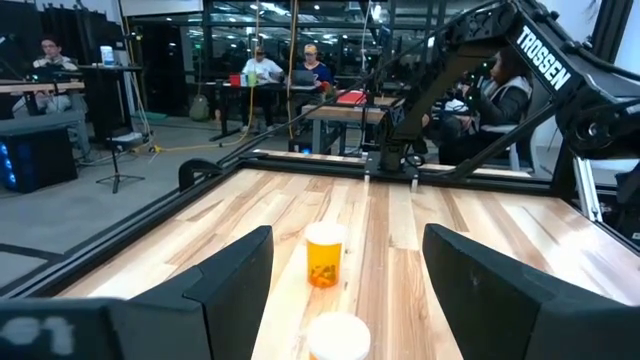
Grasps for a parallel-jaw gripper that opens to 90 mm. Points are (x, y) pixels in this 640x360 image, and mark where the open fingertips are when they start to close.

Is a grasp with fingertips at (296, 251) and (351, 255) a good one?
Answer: Yes

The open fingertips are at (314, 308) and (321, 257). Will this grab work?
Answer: No

